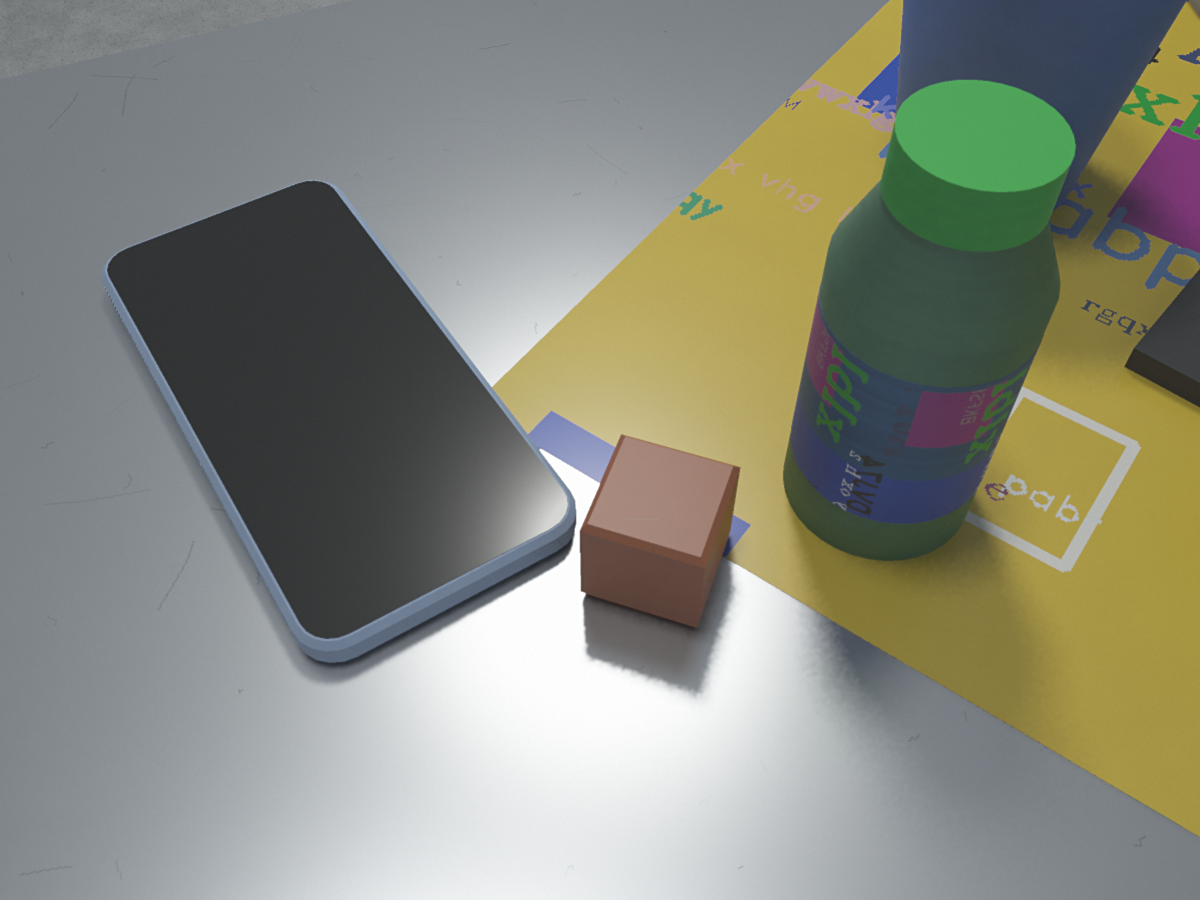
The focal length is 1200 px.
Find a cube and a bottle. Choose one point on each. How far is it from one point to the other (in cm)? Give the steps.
Cube: at (657, 529), depth ≈ 24.2 cm
Bottle: at (928, 320), depth ≈ 21.2 cm
Gap across the image ≈ 6.1 cm
Depth gap = 24.2 - 21.2 = 3.0 cm
Total distance = √(gap across the image² + depth gap²) = √(6.1² + 3.0²) = 6.8 cm
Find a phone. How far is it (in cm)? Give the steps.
Position in the image: (336, 418)
Edge pixels: (205, 473), (454, 338)
Span in the image = √((454 - 205)² + (473 - 338)²) = 283 px
Physical span ≈ 6.8 cm
Depth = focal length × physical span / span in the image = 1200 × 6.8 / 283 = 28.8 cm
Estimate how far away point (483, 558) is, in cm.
26.0
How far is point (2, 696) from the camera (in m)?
0.249
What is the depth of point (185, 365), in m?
0.294
